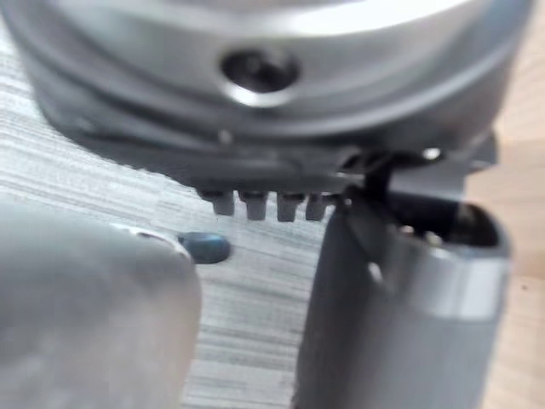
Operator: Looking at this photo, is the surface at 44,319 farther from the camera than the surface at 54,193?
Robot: no
